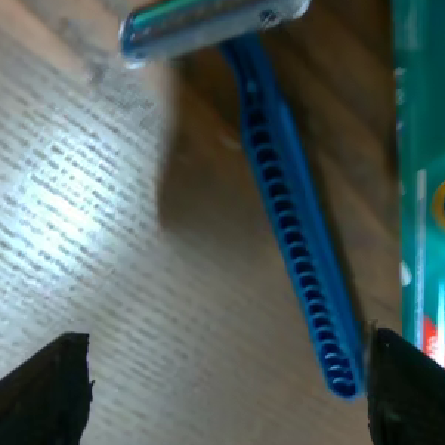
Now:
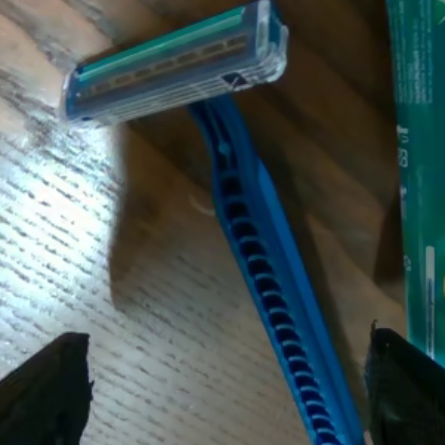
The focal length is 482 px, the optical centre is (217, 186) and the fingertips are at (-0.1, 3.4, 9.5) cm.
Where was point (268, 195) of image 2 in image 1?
[286, 125]
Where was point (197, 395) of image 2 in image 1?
[217, 314]
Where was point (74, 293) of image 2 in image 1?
[115, 218]
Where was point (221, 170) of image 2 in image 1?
[247, 105]
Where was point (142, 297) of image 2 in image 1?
[173, 223]
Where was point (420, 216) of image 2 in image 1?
[413, 145]
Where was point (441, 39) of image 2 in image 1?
out of view
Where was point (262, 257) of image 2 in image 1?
[280, 180]
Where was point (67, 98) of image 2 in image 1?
[122, 40]
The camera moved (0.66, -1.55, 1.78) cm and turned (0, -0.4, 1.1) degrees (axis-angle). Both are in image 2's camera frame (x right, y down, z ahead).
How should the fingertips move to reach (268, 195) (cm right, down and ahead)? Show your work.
Match in image 1: (286, 125)
Lens distortion: small
Corrected for the turn = (286, 125) rotated by (0, 0.4, -1.1) degrees = (288, 124)
Shift in y = 124 - 195 = -71 px
Pixels from centre = 124 - 186 = -62 px
Depth = (focal length * move down - pixels from centre * move ahead) / shift = (482 * (-1.55) - (-62) * 1.78) / (-71) = (-747.1 - (-110.36)) / (-71) = -636.74 / (-71) = 9.0 cm
Right of the camera = (x - centre x) * depth / focal length = (268 - 217) * 9.0 / 482 = 1.0 cm
Down from the camera = (y - centre y) * depth / focal length = (195 - 186) * 9.0 / 482 = 0.2 cm
Offset = (right, down, depth) - fingertips = (1.0, 0.2, 9.0) - (-0.1, 3.4, 9.5) = (1.1, -3.2, -0.5) cm
Between the fingers? no
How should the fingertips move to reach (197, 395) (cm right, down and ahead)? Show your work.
Match in image 1: (217, 314)
Lens distortion: small
Corrected for the turn = (217, 314) rotated by (0, 0.4, -1.1) degrees = (223, 314)
Shift in y = 314 - 395 = -81 px
Pixels from centre = 314 - 186 = 128 px
Depth = (focal length * move down - pixels from centre * move ahead) / shift = (482 * (-1.55) - 128 * 1.78) / (-81) = (-747.1 - 227.84) / (-81) = -974.94 / (-81) = 12.0 cm
Right of the camera = (x - centre x) * depth / focal length = (197 - 217) * 12.0 / 482 = -0.5 cm
Down from the camera = (y - centre y) * depth / focal length = (395 - 186) * 12.0 / 482 = 5.2 cm
Offset = (right, down, depth) - fingertips = (-0.5, 5.2, 12.0) - (-0.1, 3.4, 9.5) = (-0.4, 1.8, 2.5) cm
Between the fingers? no
